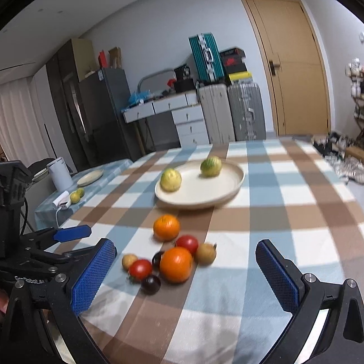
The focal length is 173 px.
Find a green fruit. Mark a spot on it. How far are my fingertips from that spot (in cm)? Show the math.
Where the fingertips would meet: at (187, 241), depth ~ 12.9 cm
Green fruit: at (211, 167), depth ~ 37.1 cm
Forward = object depth - fingertip depth = 37.1 - 12.9 = 24.2 cm
Right of the fingertips ~ 5.5 cm
Down from the fingertips ~ -9.6 cm
Distance = sqrt(forward**2 + right**2 + down**2) = sqrt(24.2**2 + 5.5**2 + (-9.6)**2) = 26.6 cm
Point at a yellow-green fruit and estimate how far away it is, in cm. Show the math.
Pixel: (171, 179)
Opposite edges: (167, 192), (174, 169)
Span in pixels = sqrt((174 - 167)**2 + (192 - 169)**2) = 24 px
Real span ~ 5.2 cm
Distance from the camera = focal length * real span / span in pixels = 173 * 5.2 / 24 = 37.5 cm
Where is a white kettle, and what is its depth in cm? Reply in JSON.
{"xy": [59, 174], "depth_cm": 90.7}
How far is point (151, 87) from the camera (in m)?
1.967
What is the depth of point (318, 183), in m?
0.268
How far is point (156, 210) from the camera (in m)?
0.332
